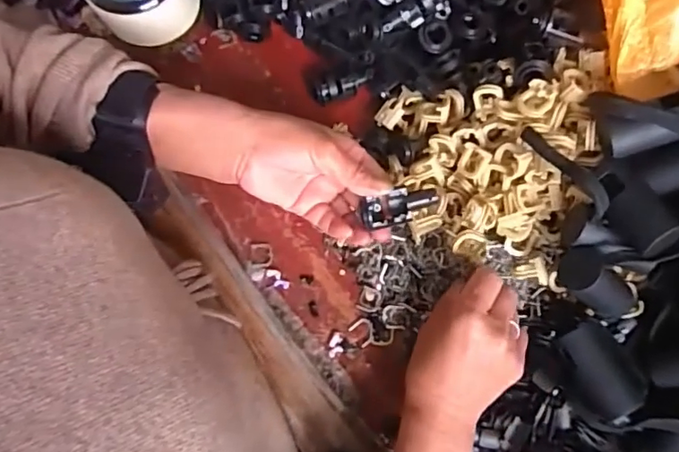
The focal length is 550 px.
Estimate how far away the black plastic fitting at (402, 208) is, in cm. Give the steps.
Edge pixels: (359, 219), (437, 192)
Physical size ≈ 5.8 cm
Apparent size = √((437 − 359)² + (219 − 192)²) = 83 px
Distance from the camera = focal length × physical size ÷ apparent size = 550 × 5.8 ÷ 83 = 38.4 cm
